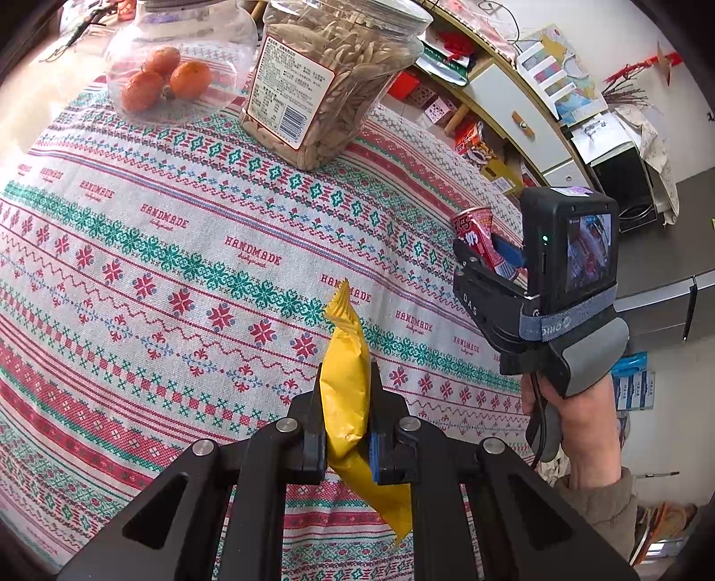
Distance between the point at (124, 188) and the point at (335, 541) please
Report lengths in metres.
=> 0.331
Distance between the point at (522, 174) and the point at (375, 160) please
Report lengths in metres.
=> 1.125
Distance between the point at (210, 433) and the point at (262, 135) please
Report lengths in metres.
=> 0.242
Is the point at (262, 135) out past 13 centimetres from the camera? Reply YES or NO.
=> YES
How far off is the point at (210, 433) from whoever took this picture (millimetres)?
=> 164
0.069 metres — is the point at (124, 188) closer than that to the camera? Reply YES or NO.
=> NO
